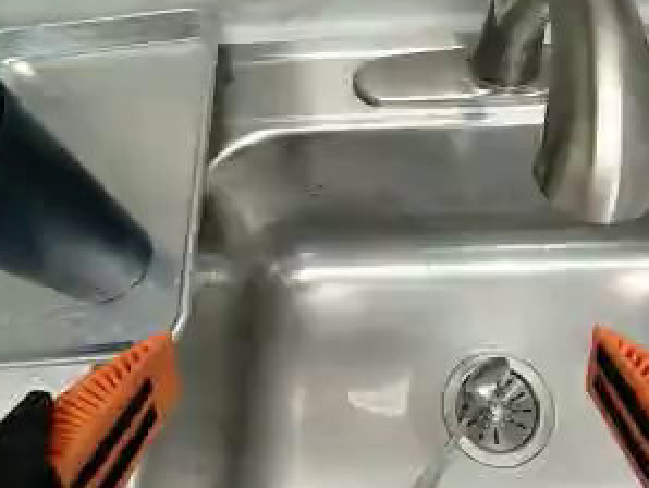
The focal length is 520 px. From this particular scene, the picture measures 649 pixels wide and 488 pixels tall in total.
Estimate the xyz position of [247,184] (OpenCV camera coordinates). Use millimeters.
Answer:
(-70, -55, 484)

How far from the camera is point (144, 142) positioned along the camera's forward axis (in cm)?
46.3

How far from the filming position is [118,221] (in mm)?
368

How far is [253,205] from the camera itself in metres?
0.508

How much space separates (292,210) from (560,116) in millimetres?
368

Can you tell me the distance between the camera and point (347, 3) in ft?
1.543

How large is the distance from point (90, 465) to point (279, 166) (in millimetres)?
368

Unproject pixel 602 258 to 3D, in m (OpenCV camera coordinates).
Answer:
(0.316, 0.016, 0.567)

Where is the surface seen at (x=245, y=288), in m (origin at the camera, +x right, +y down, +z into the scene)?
(-0.077, 0.043, 0.528)

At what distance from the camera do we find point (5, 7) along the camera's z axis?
0.498m

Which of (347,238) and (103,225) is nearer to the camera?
(103,225)

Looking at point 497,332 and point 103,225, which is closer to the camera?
point 103,225

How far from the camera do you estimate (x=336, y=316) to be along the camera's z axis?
0.589m

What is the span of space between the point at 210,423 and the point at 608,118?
1.254ft

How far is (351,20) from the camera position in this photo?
0.484 m

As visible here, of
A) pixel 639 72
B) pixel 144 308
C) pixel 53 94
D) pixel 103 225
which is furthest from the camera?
pixel 53 94

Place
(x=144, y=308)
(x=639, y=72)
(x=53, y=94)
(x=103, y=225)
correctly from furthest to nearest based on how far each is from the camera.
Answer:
(x=53, y=94), (x=144, y=308), (x=103, y=225), (x=639, y=72)

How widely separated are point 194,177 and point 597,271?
0.447 meters

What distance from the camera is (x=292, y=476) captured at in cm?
53.1

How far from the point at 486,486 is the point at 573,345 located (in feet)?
0.568

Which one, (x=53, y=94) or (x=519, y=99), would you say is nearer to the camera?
(x=519, y=99)

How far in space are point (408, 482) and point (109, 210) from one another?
37.5 centimetres

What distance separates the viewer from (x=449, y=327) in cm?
57.0
